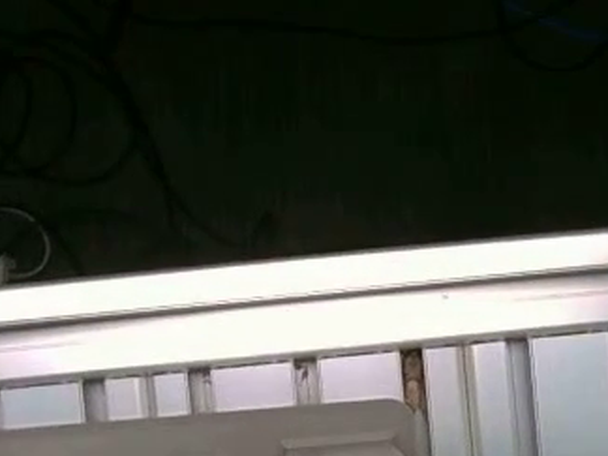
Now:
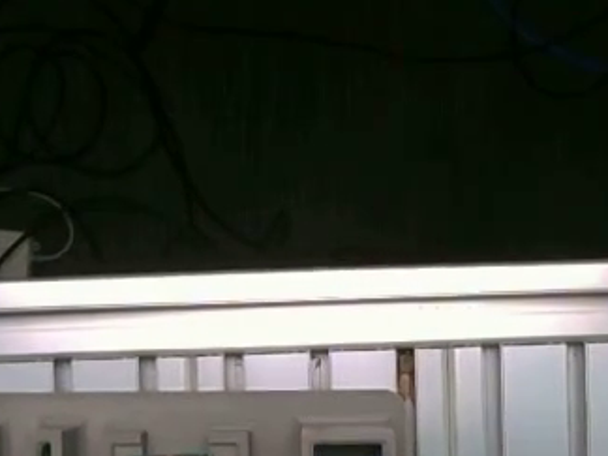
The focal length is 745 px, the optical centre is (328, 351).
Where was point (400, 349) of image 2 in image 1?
[405, 351]
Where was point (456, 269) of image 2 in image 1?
[468, 247]
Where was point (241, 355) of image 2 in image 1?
[208, 370]
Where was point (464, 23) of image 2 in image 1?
[448, 0]
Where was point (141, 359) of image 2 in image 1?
[86, 382]
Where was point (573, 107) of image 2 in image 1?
[569, 82]
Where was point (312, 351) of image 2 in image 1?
[296, 360]
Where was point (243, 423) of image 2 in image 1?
[213, 453]
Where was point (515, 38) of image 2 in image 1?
[503, 12]
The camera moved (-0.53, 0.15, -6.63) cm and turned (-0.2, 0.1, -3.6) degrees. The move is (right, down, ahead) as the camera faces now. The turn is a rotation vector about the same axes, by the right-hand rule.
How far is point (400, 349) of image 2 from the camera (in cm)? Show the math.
Match in image 1: (405, 351)
Lens distortion: small
Corrected for the turn = (405, 351) rotated by (0.2, -0.1, 3.6) degrees = (404, 353)
Disparity in x = 404 - 400 = 4 px, too small to triangulate
Depth by eye ≈ 34.7 cm
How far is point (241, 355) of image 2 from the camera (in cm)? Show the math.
Match in image 1: (208, 370)
Lens distortion: small
Corrected for the turn = (208, 370) rotated by (0.2, -0.1, 3.6) degrees = (206, 360)
Disparity in x = 206 - 241 = -35 px
Pixels from centre = 206 - 328 = -122 px
Depth = (focal length × move right - pixels from centre × move ahead) / disparity = (745 × (-0.53) - (-122) × (-6.63)) / (-35) = (-394.85 - 808.86) / (-35) = -1203.71 / (-35) = 34.4 cm
